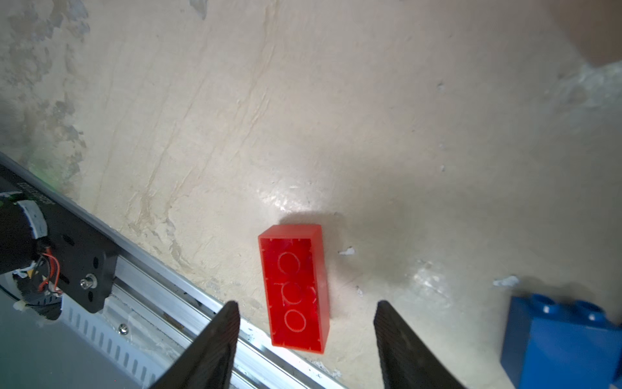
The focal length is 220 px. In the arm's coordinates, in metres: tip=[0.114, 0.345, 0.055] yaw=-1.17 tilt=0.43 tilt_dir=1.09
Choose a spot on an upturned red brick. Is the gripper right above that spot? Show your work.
Upturned red brick: at (294, 270)
Where the gripper would land: (321, 285)
Gap right in the picture ≈ -0.015 m
Gap up in the picture ≈ 0.008 m
Picture right, in the arm's axes = (cos(yaw), sin(yaw)) = (cos(-1.17), sin(-1.17)) = (0.390, -0.921)
Picture up, in the arm's axes = (-sin(yaw), cos(yaw)) = (0.921, 0.390)
Move = gap right · picture right + gap up · picture up = -0.015 · (0.390, -0.921) + 0.008 · (0.921, 0.390) = (0.002, 0.017) m
New position = tip + move = (0.114, 0.345) + (0.002, 0.017) = (0.116, 0.362) m
Distance to move = √(0.002² + 0.017²) = 0.017 m
Lined up (within 0.02 m)? 0.017 < 0.02, so yes
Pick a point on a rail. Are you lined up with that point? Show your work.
Rail: at (160, 285)
Where the gripper would land: (321, 285)
Gap right in the picture ≈ -0.143 m
Gap up in the picture ≈ -0.034 m
Picture right, in the arm's axes = (cos(yaw), sin(yaw)) = (cos(-1.17), sin(-1.17)) = (0.390, -0.921)
Picture up, in the arm's axes = (-sin(yaw), cos(yaw)) = (0.921, 0.390)
Move = gap right · picture right + gap up · picture up = -0.143 · (0.390, -0.921) + (-0.034) · (0.921, 0.390) = (-0.087, 0.118) m
New position = tip + move = (0.114, 0.345) + (-0.087, 0.118) = (0.027, 0.463) m
Distance to move = √((-0.087)² + 0.118²) = 0.147 m
Lined up (within 0.02 m)? 0.147 ≥ 0.02, so no
